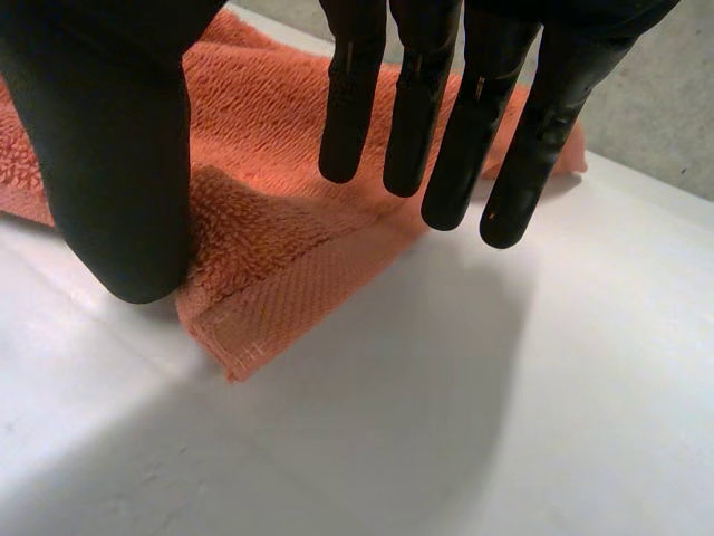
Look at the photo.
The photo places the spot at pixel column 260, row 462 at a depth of 16.8 centimetres.
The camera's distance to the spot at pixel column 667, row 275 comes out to 33.3 centimetres.
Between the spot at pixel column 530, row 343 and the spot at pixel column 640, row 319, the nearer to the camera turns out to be the spot at pixel column 530, row 343.
